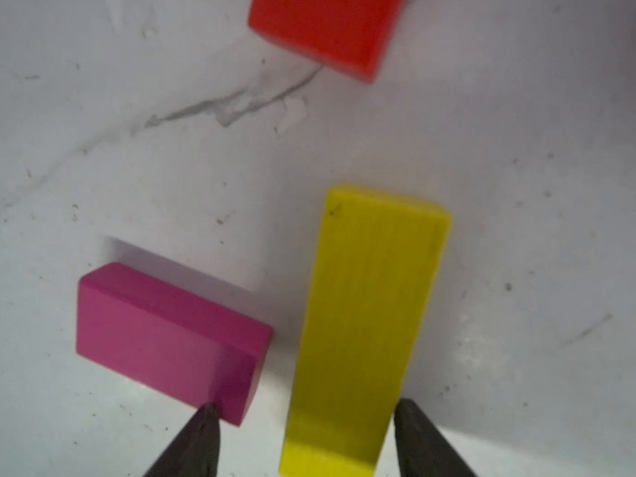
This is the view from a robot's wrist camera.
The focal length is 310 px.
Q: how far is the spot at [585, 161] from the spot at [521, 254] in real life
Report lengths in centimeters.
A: roughly 2.4 centimeters
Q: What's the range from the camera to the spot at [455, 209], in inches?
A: roughly 3.2 inches
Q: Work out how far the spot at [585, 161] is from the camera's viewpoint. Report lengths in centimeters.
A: roughly 7.4 centimeters
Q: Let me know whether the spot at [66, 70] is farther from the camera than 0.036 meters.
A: yes
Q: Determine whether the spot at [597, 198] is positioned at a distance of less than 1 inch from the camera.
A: no
